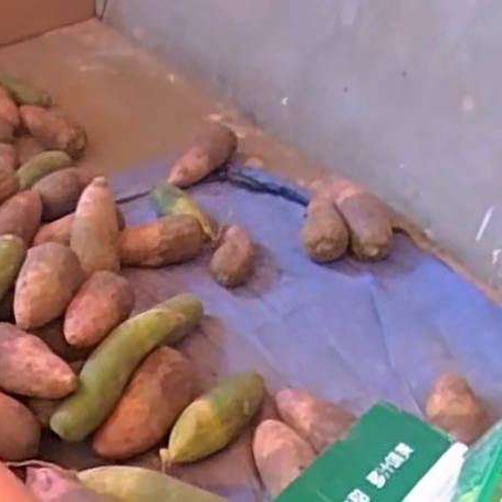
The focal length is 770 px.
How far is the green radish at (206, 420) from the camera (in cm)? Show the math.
Opposite edges: (161, 468), (262, 376)
Physical size ~ 17.3 cm
Size in pixels = sqrt((262 - 161)**2 + (468 - 376)**2) = 137 px
Distance = focal length * physical size / size in pixels = 770 * 17.3 / 137 = 97.2 cm
